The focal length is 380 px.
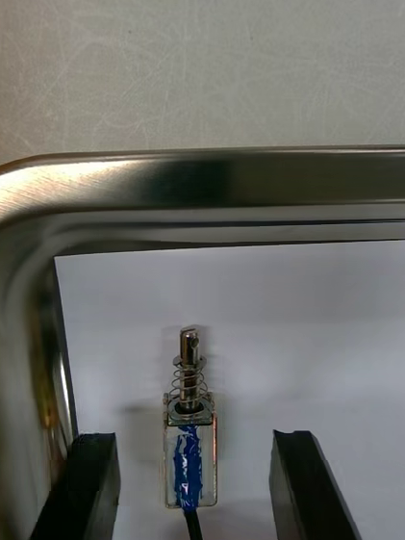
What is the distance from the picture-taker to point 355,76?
101 mm

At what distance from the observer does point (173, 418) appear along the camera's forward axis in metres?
0.106

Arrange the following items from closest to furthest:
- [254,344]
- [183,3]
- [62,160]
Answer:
[62,160]
[183,3]
[254,344]

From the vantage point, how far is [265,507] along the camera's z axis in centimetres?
12.9

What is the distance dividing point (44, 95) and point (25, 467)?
0.331 ft

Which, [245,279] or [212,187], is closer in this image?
[212,187]

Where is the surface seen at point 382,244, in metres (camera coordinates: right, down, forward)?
(0.052, -0.007, 0.110)

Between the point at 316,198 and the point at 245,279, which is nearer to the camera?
the point at 316,198

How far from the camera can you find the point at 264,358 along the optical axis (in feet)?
0.379

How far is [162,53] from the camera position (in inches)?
3.79

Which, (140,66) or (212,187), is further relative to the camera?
(140,66)

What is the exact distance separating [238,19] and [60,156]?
61 mm

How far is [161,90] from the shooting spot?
0.098 m

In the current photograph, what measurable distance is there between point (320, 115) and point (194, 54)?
37mm

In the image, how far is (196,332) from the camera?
0.108m

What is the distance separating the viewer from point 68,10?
92mm

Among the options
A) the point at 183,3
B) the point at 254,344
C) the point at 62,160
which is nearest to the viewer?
the point at 62,160

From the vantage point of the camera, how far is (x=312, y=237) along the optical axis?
0.107 m

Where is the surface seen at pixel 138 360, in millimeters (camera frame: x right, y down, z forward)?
(-19, 27, 112)

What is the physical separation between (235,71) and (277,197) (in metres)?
0.044

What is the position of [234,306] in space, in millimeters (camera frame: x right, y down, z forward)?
(9, 11, 111)

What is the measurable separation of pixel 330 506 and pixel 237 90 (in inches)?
3.94

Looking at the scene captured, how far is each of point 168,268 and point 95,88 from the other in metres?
0.051
